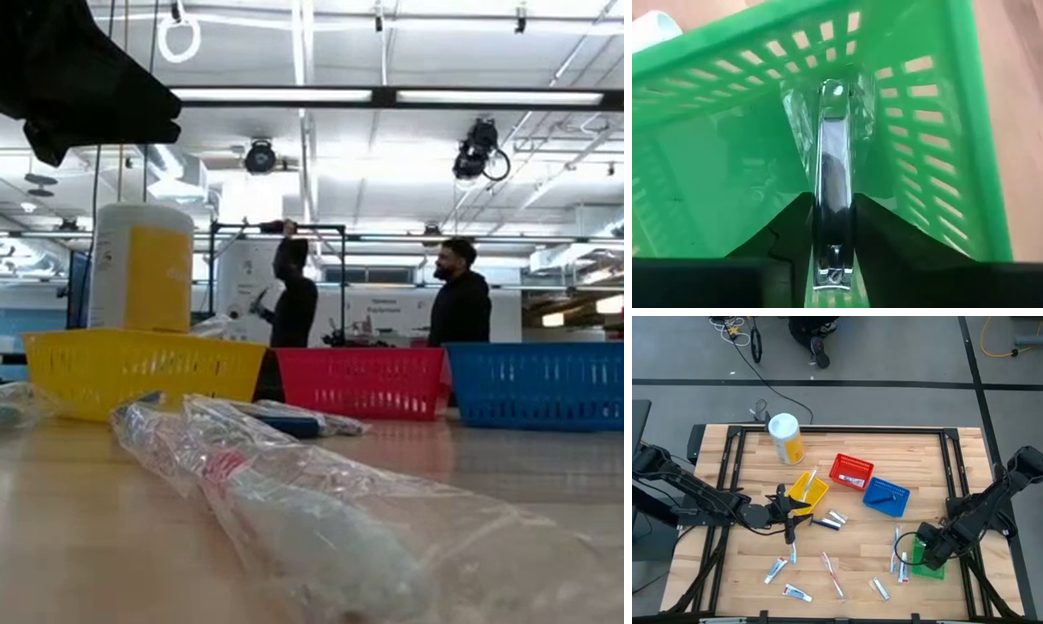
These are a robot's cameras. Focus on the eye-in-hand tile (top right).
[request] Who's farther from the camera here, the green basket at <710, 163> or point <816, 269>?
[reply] green basket at <710, 163>
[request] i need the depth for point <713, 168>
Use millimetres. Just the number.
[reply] 119
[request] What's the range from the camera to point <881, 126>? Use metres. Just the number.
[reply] 0.116
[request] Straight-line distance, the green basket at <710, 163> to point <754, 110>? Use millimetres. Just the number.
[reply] 32
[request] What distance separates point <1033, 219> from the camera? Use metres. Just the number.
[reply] 0.127
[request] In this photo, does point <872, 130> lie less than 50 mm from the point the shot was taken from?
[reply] No.
